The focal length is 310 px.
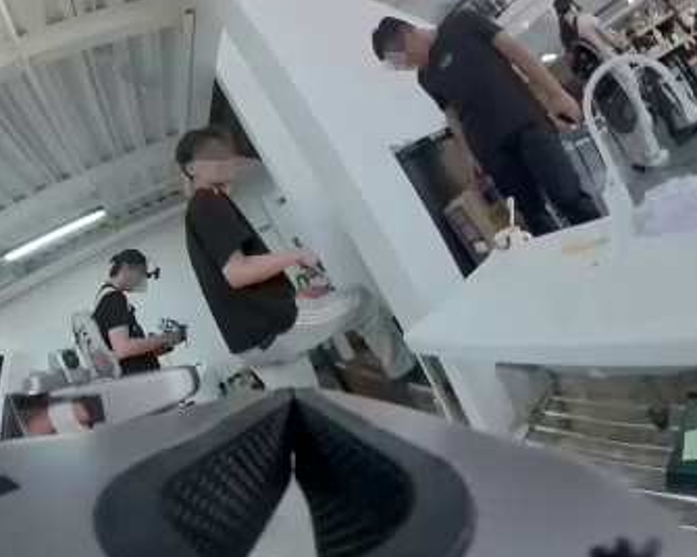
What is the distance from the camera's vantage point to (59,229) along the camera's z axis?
7.697ft

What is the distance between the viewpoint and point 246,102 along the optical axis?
1.829 m

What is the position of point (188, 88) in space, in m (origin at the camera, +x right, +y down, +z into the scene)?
(-1.200, -1.444, 1.917)

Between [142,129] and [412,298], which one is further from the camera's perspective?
[142,129]

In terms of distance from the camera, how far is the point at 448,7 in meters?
4.882

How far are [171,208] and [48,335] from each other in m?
2.403

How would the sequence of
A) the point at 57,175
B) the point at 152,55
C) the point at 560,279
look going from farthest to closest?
1. the point at 57,175
2. the point at 152,55
3. the point at 560,279

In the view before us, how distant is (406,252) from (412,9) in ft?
22.514

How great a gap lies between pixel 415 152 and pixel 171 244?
11.757 ft

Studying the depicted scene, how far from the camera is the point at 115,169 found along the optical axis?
2.404 meters

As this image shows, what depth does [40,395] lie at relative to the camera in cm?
15.7

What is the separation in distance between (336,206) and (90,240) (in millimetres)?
3985

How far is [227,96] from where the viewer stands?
6.175ft

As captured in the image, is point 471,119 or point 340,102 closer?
point 340,102

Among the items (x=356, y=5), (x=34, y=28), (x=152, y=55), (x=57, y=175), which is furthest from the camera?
(x=356, y=5)

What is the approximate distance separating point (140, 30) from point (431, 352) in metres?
2.116

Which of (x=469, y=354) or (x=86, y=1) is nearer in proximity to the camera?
(x=469, y=354)

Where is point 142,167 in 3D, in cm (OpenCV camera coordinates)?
(-204.7, -108.1, 258.3)

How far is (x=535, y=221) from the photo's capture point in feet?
4.536

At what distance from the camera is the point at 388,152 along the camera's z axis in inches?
45.88

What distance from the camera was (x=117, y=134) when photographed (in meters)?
2.129

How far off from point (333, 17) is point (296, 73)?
187.8 centimetres

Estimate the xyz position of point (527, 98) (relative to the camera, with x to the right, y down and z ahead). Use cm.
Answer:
(75.9, -70.3, 109.6)
